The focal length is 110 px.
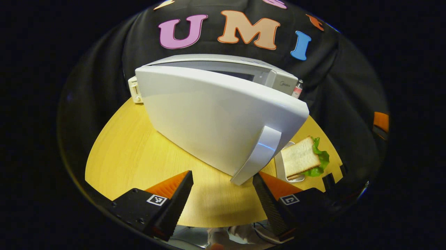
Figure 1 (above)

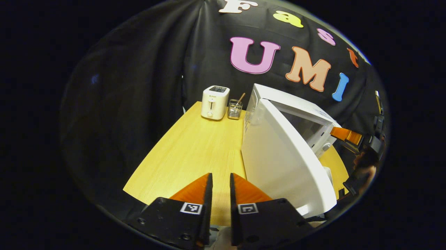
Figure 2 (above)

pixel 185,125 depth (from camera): 502 mm.
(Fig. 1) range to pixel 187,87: 124 mm.
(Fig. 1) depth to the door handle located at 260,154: 100 mm.
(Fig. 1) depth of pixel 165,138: 319 mm.
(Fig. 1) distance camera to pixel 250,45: 452 mm.
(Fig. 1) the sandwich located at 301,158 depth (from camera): 229 mm.
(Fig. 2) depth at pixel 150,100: 470 mm.
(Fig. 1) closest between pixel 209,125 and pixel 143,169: Pixel 209,125.
